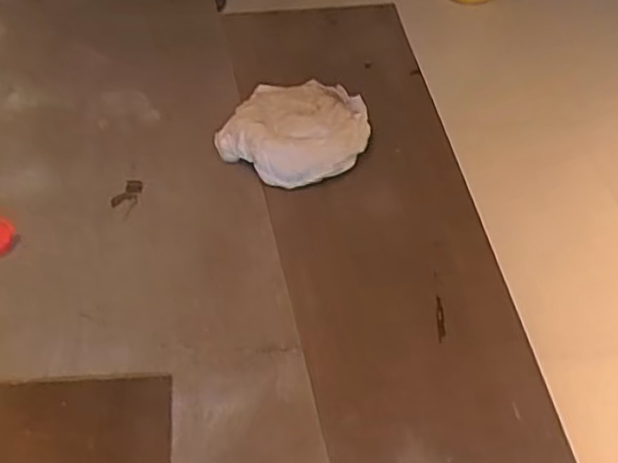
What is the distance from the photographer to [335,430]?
1.948 ft

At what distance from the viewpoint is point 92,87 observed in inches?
34.56

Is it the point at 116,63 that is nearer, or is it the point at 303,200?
the point at 303,200

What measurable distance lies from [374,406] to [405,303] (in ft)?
0.389

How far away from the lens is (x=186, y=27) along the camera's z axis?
38.07 inches

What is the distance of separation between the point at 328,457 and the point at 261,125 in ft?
1.380

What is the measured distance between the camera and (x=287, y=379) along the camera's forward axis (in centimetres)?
62.2

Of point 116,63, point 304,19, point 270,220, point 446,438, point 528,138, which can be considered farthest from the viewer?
point 528,138

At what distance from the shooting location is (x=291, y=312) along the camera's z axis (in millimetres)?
666

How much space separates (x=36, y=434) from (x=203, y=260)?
0.237 m

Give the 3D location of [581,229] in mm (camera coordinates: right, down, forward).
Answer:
(524, -4, 1325)

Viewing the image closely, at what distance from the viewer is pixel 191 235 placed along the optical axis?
0.732 meters

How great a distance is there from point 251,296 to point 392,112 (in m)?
0.361

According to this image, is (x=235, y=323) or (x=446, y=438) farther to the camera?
(x=235, y=323)

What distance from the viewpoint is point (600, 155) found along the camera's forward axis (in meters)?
1.564

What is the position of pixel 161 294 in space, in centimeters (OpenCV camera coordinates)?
(-14.8, 6.3, 67.8)

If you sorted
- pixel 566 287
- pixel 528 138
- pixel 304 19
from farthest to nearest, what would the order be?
pixel 528 138
pixel 566 287
pixel 304 19

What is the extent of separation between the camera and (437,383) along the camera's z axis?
2.102 ft

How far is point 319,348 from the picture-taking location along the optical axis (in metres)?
0.649

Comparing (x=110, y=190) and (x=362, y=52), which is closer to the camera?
(x=110, y=190)

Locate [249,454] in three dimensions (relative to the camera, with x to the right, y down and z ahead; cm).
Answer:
(-5.0, 18.7, 56.9)

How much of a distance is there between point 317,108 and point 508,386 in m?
0.423

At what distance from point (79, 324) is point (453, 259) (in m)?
0.389
